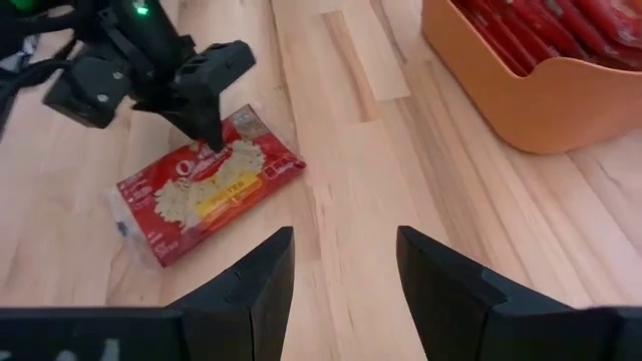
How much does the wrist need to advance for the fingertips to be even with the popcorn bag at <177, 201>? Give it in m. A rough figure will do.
~0.18 meters

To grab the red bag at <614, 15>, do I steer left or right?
right

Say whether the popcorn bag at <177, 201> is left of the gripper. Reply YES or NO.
YES

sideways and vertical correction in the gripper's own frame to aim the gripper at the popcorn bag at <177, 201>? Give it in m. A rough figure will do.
left: 0.14 meters, then down: 0.07 meters

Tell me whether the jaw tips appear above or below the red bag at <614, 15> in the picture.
below

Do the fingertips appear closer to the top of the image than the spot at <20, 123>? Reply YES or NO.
NO

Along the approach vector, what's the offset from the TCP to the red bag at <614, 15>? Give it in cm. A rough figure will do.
~20 centimeters

